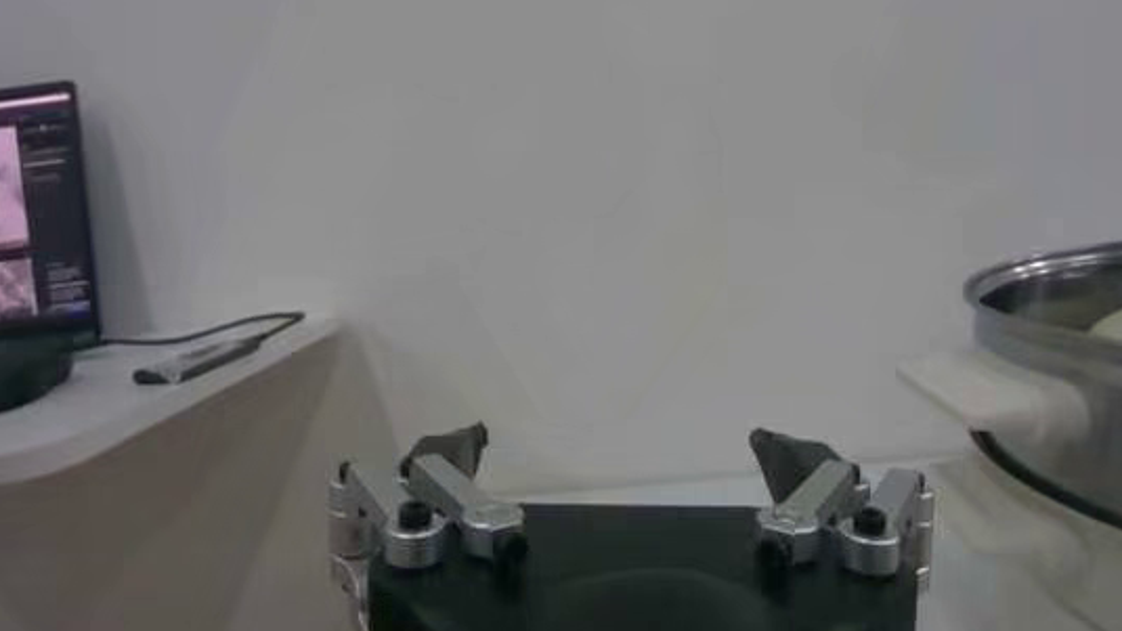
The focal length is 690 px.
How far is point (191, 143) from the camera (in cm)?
68.9
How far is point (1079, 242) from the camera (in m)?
0.616
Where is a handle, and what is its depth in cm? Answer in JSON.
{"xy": [1009, 401], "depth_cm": 28.7}
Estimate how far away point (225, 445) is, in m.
0.717
